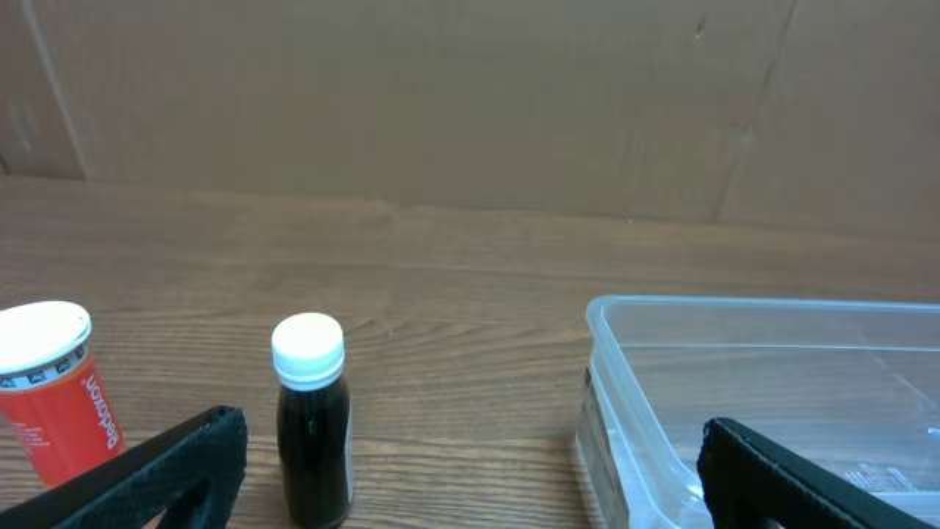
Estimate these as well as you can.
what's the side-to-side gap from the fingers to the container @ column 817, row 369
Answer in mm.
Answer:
260mm right
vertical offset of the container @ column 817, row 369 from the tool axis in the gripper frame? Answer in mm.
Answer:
154mm down
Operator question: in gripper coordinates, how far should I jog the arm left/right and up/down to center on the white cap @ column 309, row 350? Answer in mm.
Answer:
66mm left, then 45mm down
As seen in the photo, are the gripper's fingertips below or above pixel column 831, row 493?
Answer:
above
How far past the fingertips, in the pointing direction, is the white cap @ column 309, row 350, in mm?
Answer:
90mm
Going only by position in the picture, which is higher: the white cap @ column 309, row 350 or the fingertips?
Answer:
the white cap @ column 309, row 350
